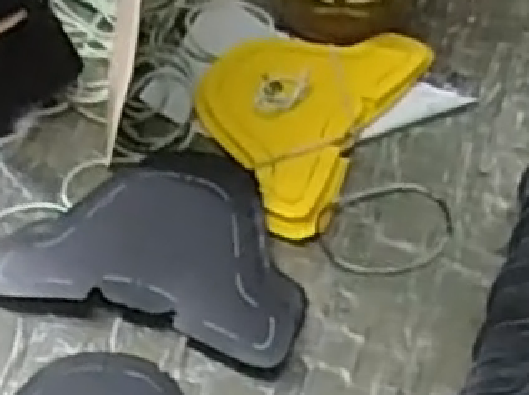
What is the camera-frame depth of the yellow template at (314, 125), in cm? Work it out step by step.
Edge pixels: (200, 79), (422, 77)
Actual span across the line of sight: about 11.2 cm
Span in pixels = sqrt((422 - 200)^2 + (79 - 77)^2) = 222 px
Focal length: about 1050 px
Depth = focal length * actual span / span in pixels = 1050 * 11.2 / 222 = 53.0 cm
